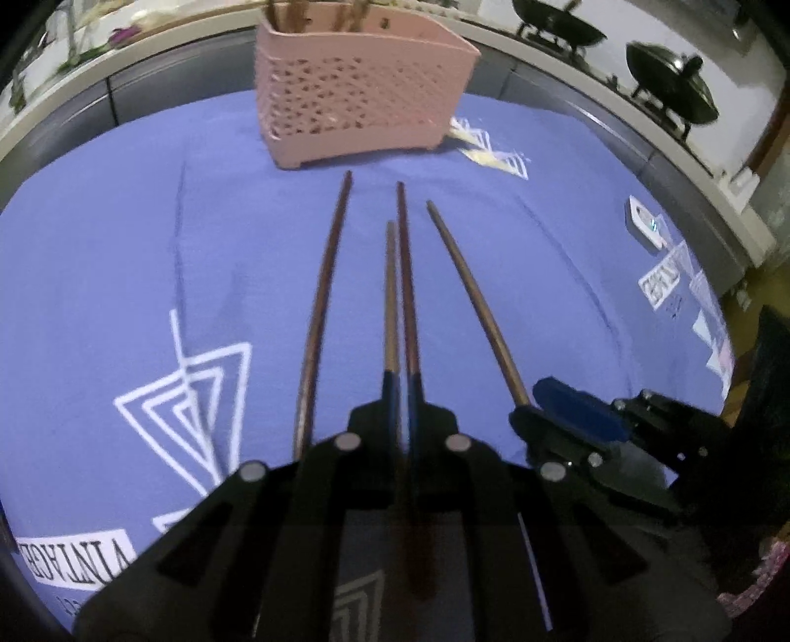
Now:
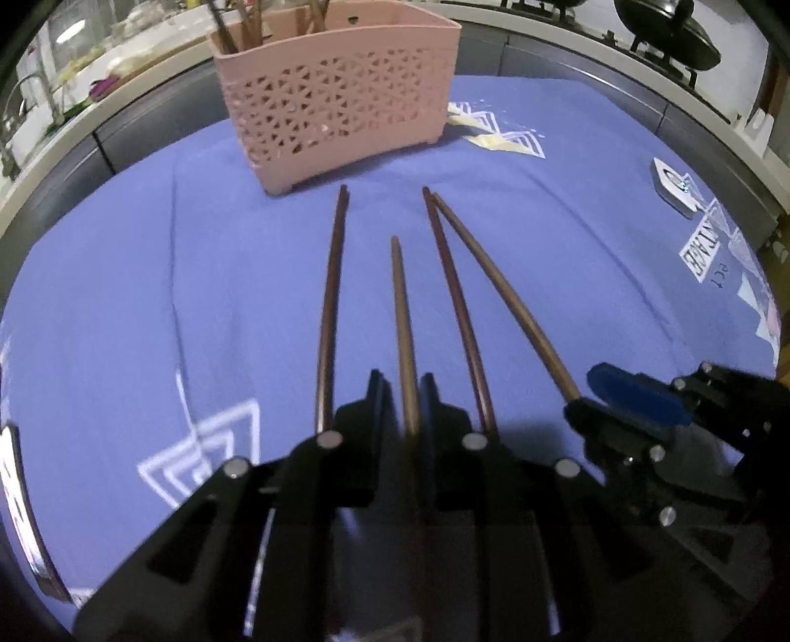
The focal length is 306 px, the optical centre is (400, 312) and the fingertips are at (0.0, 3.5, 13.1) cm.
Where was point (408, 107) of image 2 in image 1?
[417, 114]
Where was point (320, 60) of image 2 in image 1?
[355, 57]
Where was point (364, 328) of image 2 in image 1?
[355, 297]
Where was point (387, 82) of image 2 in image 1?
[405, 88]
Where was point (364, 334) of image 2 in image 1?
[354, 302]
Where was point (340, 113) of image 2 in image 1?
[359, 107]
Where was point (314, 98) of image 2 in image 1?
[341, 88]
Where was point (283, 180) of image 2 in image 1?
[295, 156]
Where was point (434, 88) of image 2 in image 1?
[443, 102]
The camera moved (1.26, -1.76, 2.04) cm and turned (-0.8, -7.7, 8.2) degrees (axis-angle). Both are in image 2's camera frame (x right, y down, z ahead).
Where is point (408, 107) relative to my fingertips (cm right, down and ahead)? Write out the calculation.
Same point in image 1: (417, 114)
Lens distortion: too large to triangulate
Depth ≈ 18.1 cm
Right of the camera ≈ 0.5 cm
Down from the camera ≈ -14.5 cm
From the fingertips = (right, down, depth) − fingertips = (0.5, -14.5, 18.1) − (0.0, 3.5, 13.1) = (0.5, -18.0, 5.0) cm
Is that point where the fingertips would close? no
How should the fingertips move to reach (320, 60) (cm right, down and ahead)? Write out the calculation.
Same point in image 1: (355, 57)
Lens distortion: large, but it has little effect on this depth
Corrected for the turn = (355, 57) rotated by (0.8, 7.7, -8.2) degrees = (360, 61)
Disparity in x = 360 − 320 = 40 px
Pixels from centre = 360 − 400 = -40 px
Depth = (focal length × move right − pixels from centre × move ahead) ÷ disparity = (306 × 1.26 − (-40) × 2.04) ÷ 40 = (385.56 − (-81.6)) ÷ 40 = 467.16 ÷ 40 = 11.7 cm
Right of the camera ≈ -4.2 cm
Down from the camera ≈ -13.4 cm
From the fingertips = (right, down, depth) − fingertips = (-4.2, -13.4, 11.7) − (0.0, 3.5, 13.1) = (-4.2, -16.9, -1.4) cm
Is that point where the fingertips would close? no
